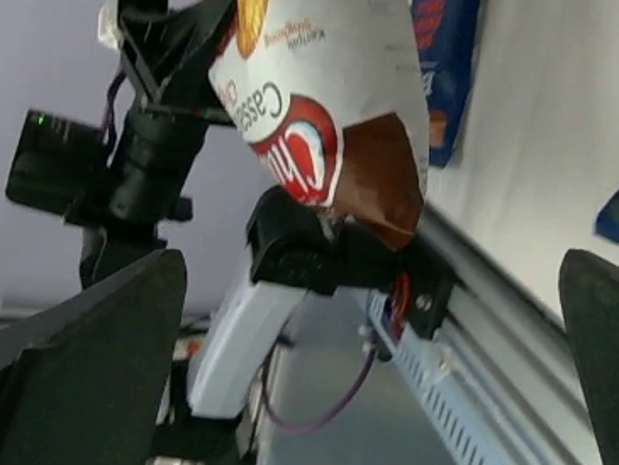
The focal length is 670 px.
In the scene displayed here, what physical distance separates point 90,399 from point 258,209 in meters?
0.493

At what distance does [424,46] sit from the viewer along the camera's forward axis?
0.583 m

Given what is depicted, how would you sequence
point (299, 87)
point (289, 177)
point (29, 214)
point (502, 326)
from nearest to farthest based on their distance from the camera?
point (299, 87) < point (289, 177) < point (502, 326) < point (29, 214)

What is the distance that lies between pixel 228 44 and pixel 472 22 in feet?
0.787

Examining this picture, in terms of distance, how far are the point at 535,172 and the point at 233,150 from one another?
19.90 inches

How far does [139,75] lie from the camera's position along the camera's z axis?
0.455m

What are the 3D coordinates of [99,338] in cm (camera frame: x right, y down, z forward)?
(-3.2, 1.6, 10.9)

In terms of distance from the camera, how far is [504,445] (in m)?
0.449

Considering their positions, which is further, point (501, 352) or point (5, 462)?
point (501, 352)

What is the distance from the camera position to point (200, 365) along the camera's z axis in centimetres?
67.7

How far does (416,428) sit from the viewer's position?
577 millimetres

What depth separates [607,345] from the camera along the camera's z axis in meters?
0.116

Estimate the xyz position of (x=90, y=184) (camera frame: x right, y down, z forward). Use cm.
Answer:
(-16.0, -3.7, 50.7)

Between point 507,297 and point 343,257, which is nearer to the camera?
point 507,297

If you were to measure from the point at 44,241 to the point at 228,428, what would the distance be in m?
0.350

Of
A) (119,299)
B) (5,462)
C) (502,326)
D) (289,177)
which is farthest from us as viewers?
(502,326)

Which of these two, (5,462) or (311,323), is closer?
(5,462)

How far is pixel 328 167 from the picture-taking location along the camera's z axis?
0.340m

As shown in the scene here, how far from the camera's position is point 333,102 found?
33.1 centimetres

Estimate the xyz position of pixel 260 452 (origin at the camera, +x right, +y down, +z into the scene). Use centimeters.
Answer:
(-7.2, 33.3, 105.9)

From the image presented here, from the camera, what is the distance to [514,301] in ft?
1.511

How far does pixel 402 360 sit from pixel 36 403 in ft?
1.780

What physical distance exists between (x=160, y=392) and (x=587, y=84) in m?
0.357
